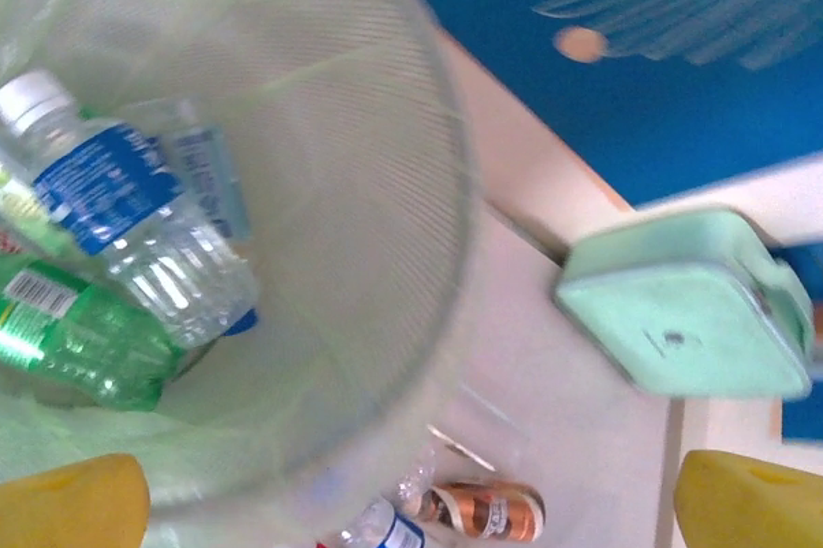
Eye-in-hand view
Q: If we only count the gripper's forward direction, how far is the blue-labelled bottle @ x=120, y=200 from the fingertips (cm)? Round it. Just the number.
A: 19
Q: Does the bin @ x=332, y=295 appear on the right-hand side relative to the gripper?
A: No.
Q: What forward advance puts the fingertips level with the bin @ x=332, y=295 (cm)? Round it. Just the number.
A: 21
Q: Looking at the gripper, is the blue-labelled bottle @ x=120, y=200 off to its left or its right?
A: left
